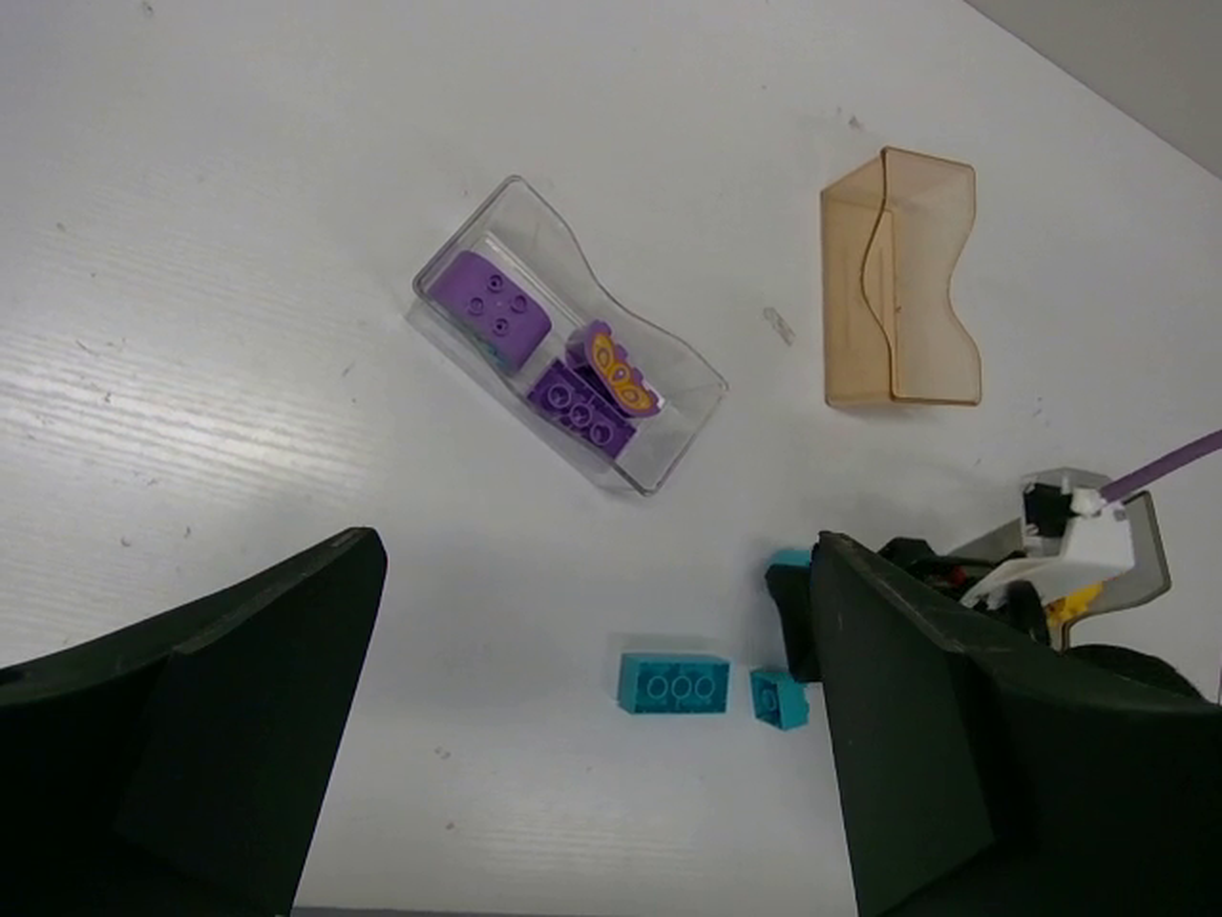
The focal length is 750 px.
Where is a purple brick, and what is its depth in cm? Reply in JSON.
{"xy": [478, 295], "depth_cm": 38.1}
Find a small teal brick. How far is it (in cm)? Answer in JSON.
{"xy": [659, 682], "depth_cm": 44.0}
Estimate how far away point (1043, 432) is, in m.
0.605
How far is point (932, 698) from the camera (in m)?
0.078
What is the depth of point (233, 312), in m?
0.373
